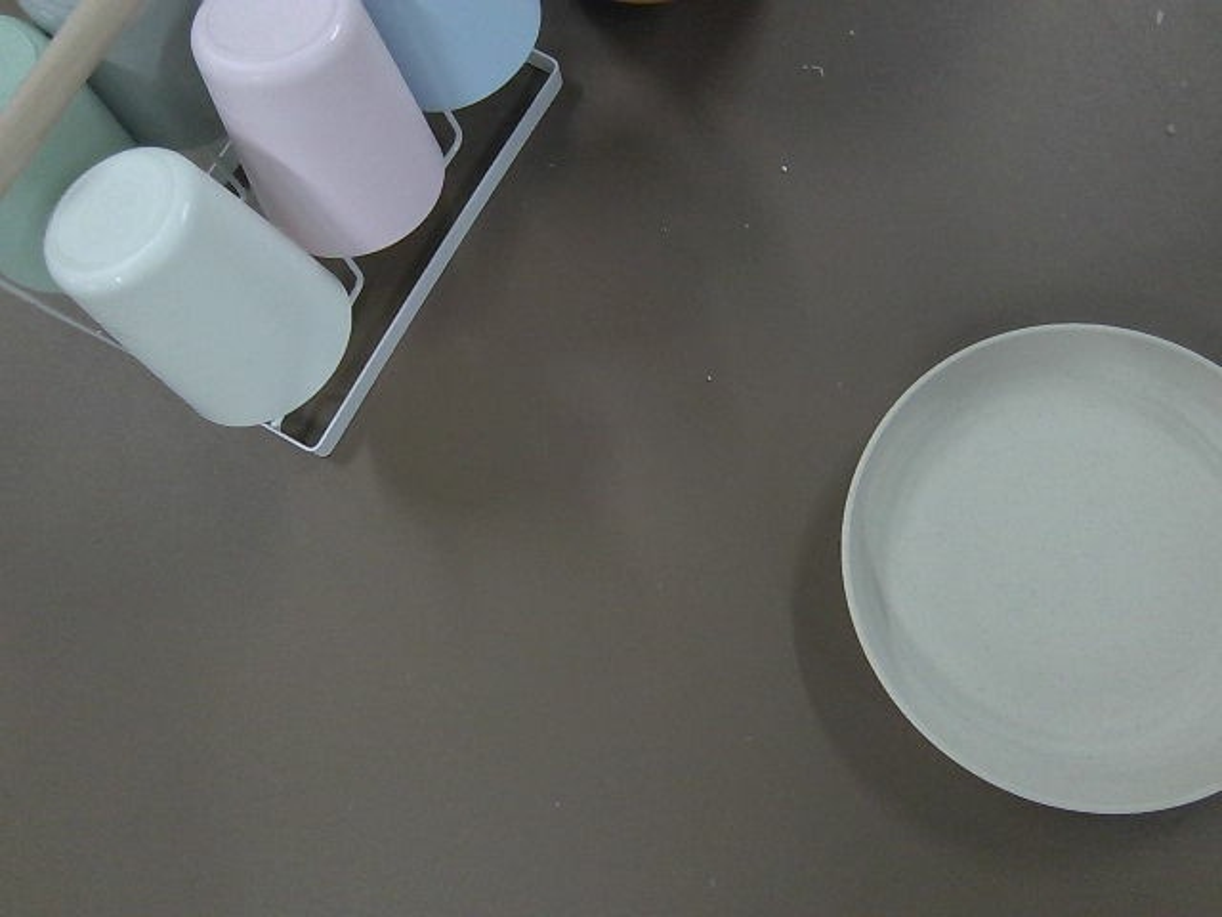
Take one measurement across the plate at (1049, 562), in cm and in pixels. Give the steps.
True size: about 19.7 cm
Edge pixels: (1032, 327), (1032, 801)
Size in the image = 801 - 327 = 474 px
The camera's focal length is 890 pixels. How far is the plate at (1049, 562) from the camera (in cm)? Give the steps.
Depth = focal length * true size / size in the image = 890 * 19.7 / 474 = 37.0 cm
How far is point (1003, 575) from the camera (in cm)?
38.6
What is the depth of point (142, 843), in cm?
40.3
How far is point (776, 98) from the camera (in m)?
0.440
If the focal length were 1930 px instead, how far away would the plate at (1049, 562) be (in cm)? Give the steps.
Depth = focal length * true size / size in the image = 1930 * 19.7 / 474 = 80.2 cm
